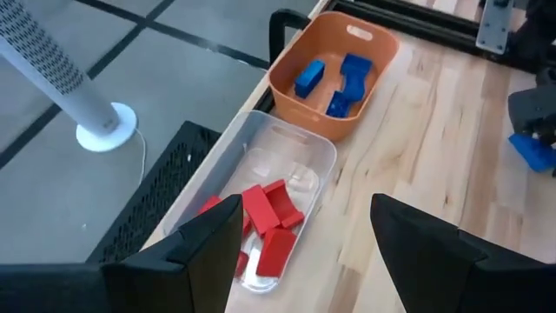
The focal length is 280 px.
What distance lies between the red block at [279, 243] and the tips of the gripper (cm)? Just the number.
23.7
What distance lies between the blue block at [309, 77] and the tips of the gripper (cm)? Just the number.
38.9
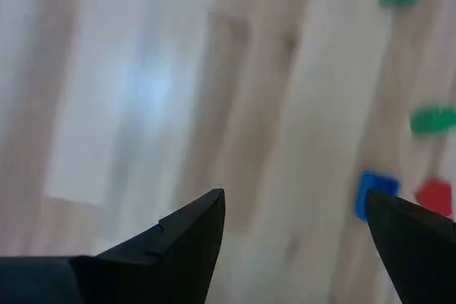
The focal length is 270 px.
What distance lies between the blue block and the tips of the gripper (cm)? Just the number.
19.5
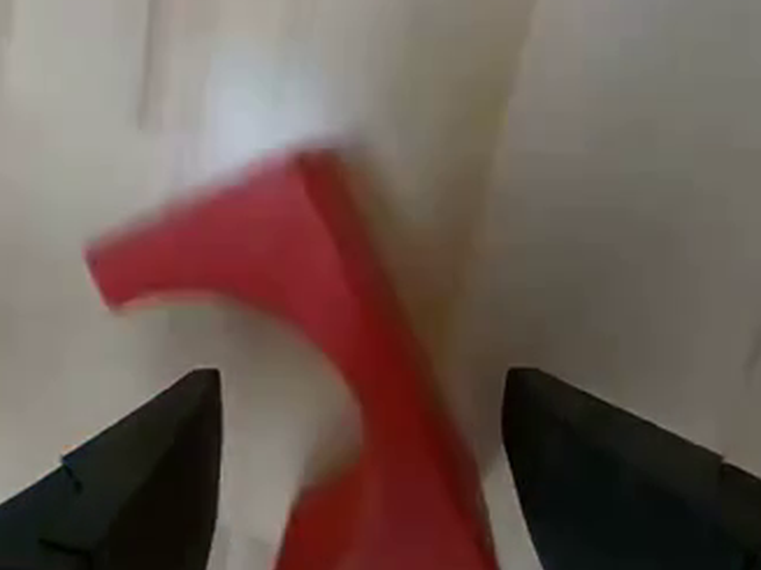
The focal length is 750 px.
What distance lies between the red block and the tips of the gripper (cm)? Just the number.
2.5
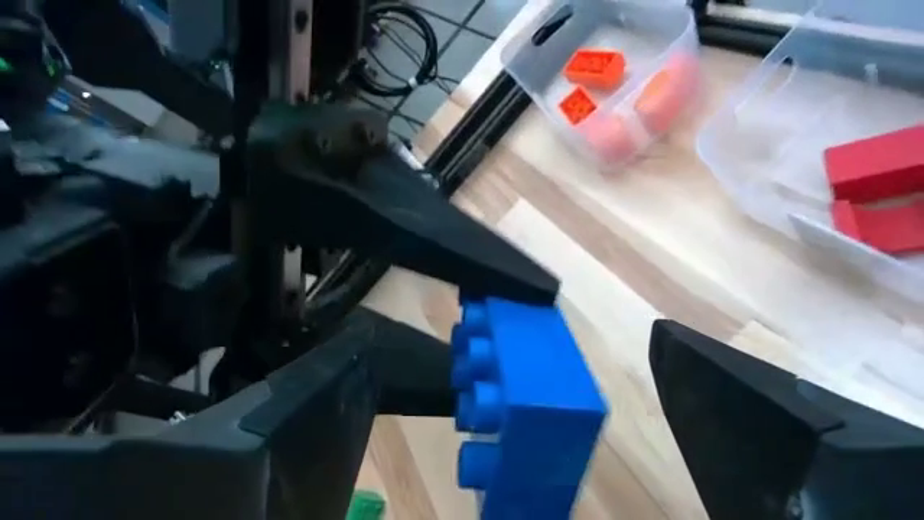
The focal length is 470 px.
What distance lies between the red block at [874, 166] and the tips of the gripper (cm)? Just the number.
30.4
